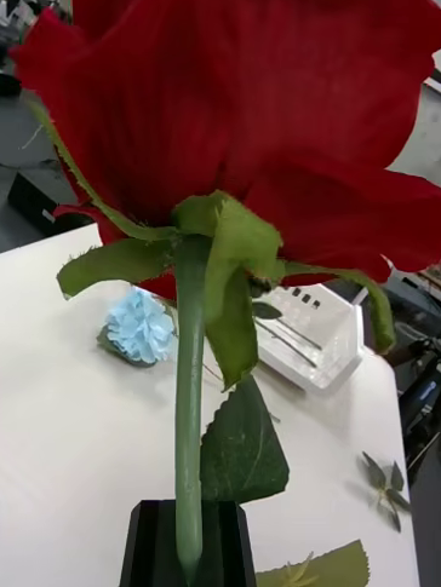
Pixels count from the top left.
When point x=383, y=373 and point x=332, y=358 are compared by distance to the camera, the closer is point x=332, y=358.
Measured from the camera, the closer of point x=326, y=351 and point x=74, y=431 is point x=74, y=431.
Relative to the camera, point x=55, y=423 sits at a depth of 50.6 centimetres.
The Euclidean distance from point x=332, y=358 to point x=308, y=535 measures 39.2 centimetres.
As the crow flies, point x=55, y=423 to point x=74, y=431 is 2.3 centimetres.
In this image, the depth of point x=308, y=535 is roughly 58.1 centimetres.
The straight-line distance between point x=391, y=533 and point x=326, y=351 is 38.3 centimetres.
